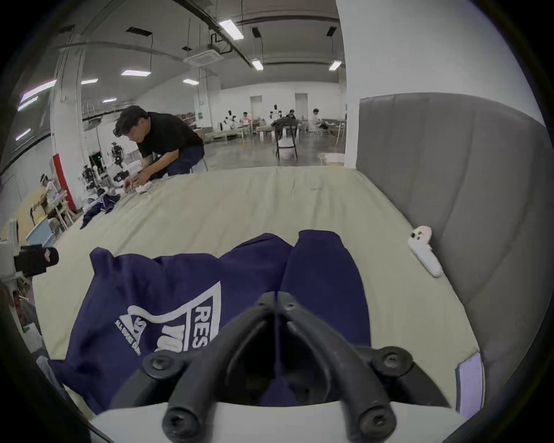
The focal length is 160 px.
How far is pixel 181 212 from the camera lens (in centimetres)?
50.0

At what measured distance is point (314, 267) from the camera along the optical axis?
0.264 metres

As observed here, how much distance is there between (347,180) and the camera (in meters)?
0.650

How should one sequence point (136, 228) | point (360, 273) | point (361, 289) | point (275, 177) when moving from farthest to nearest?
point (275, 177)
point (136, 228)
point (360, 273)
point (361, 289)

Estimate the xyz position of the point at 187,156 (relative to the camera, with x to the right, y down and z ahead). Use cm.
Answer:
(-71.0, -51.8, 111.5)

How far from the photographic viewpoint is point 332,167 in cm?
81.0

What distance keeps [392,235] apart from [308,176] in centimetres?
44.7

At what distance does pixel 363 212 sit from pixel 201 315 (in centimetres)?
47.4

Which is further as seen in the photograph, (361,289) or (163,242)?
(163,242)

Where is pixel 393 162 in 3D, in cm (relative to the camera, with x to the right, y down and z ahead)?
(39.6, -20.3, 44.5)

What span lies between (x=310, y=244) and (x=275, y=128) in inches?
109.61

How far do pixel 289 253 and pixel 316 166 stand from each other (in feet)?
2.188

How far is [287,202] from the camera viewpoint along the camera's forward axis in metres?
0.508

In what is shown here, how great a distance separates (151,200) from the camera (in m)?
0.622

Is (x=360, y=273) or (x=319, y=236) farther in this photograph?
(x=319, y=236)

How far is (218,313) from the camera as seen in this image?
0.212m

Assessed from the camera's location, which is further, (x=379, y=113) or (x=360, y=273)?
(x=379, y=113)

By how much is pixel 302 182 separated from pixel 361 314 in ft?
1.751

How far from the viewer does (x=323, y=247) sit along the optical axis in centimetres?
29.9

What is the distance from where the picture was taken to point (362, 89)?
67.3cm

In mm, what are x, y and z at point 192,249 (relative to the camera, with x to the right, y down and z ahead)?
(-198, 66, 350)

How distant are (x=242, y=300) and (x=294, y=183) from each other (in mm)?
507

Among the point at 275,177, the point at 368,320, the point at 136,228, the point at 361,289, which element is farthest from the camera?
the point at 275,177
